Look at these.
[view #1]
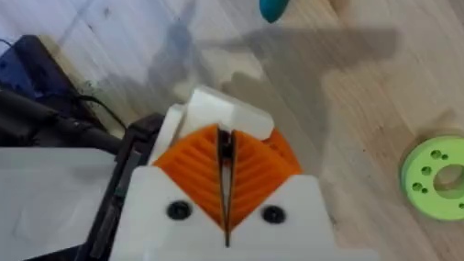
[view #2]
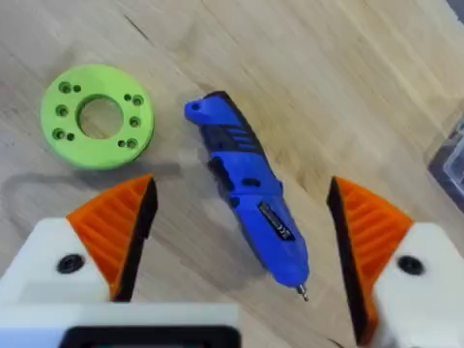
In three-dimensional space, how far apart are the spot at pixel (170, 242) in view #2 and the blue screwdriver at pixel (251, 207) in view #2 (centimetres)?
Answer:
I get 8.7 cm.
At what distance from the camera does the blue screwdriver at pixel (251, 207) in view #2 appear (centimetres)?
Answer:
Maybe 31.3 cm.
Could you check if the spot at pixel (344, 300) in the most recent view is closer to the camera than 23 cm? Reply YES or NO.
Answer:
NO
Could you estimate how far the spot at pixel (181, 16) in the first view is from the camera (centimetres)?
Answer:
It's roughly 36.0 cm from the lens.
